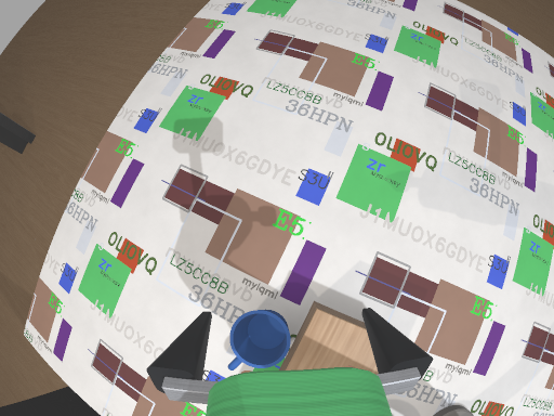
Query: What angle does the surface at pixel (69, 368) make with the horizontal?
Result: Roughly 0°.
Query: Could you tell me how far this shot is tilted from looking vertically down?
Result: Roughly 15°.
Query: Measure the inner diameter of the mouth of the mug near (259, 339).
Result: Roughly 2.5 inches.
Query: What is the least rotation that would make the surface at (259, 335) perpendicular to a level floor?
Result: Roughly 90°.
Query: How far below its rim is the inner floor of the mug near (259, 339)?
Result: Roughly 2.4 inches.
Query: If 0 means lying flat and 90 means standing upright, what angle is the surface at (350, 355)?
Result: Roughly 0°.
